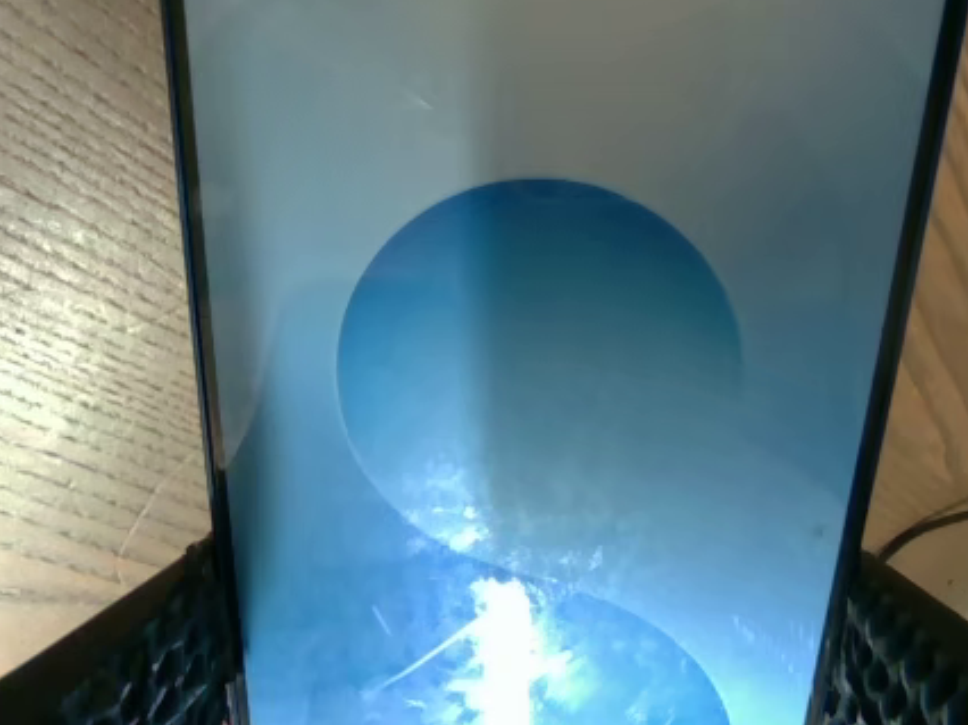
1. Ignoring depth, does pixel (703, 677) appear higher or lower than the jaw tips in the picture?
Lower.
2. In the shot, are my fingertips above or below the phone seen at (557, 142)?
Below.
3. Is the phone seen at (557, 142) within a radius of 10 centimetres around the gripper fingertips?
Yes.
